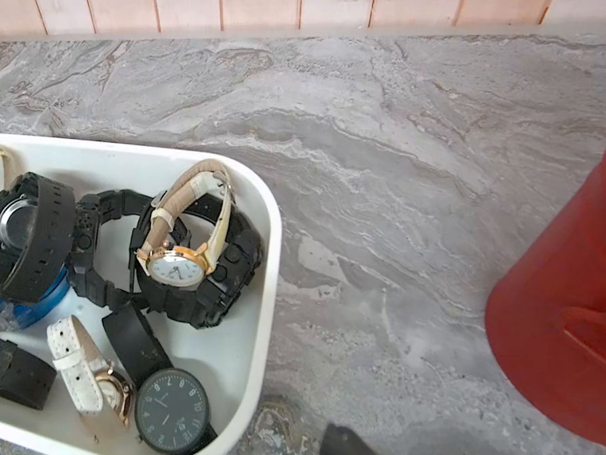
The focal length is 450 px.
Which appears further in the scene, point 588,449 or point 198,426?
point 588,449

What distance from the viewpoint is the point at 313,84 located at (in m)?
0.405

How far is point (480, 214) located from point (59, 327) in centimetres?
27.0

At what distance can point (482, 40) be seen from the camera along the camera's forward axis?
437mm

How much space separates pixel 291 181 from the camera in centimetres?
34.5

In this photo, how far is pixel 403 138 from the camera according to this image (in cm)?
37.3

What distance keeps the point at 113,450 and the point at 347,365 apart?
0.137 m

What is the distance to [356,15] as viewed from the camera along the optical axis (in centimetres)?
44.2

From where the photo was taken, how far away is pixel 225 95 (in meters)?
0.397

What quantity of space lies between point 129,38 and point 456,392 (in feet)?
1.334

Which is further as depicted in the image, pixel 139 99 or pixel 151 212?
pixel 139 99

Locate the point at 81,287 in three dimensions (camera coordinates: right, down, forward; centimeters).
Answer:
(-13.4, 3.5, 25.4)

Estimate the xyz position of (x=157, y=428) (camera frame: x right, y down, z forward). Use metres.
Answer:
(-0.077, 0.100, 0.234)

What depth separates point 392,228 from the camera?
12.93 inches

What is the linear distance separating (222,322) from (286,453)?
0.235 ft

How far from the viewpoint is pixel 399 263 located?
1.034 ft

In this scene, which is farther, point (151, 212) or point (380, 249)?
point (380, 249)

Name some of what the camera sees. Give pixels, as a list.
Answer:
- storage box (92,139)
